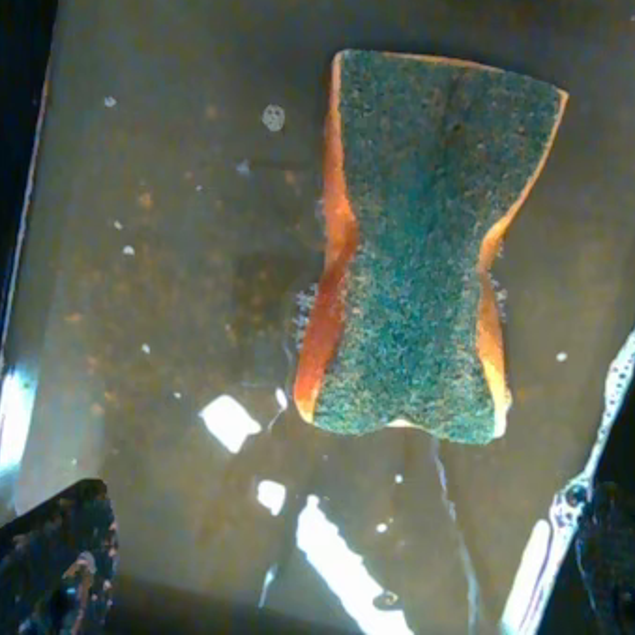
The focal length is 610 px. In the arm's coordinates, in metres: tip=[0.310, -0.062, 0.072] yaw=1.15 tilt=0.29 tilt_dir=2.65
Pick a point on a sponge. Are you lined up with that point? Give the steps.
Sponge: at (443, 122)
Spot straight below the gripper: (339, 405)
Offset right in the image ~ 0.021 m
Offset up in the image ~ 0.065 m
Image right, in the arm's axes = (cos(yaw), sin(yaw)) = (cos(1.15), sin(1.15)) = (0.408, 0.913)
Image up, in the arm's axes = (-sin(yaw), cos(yaw)) = (-0.913, 0.408)
Move = offset right * image right + offset up * image up = 0.021 * (0.408, 0.913) + 0.065 * (-0.913, 0.408) = (-0.051, 0.046) m
Goal = tip + move = (0.310, -0.062) + (-0.051, 0.046) = (0.259, -0.016) m
Distance to move = sqrt((-0.051)**2 + 0.046**2) = 0.069 m
Lined up (within 0.02 m)? 0.069 >= 0.02, so no
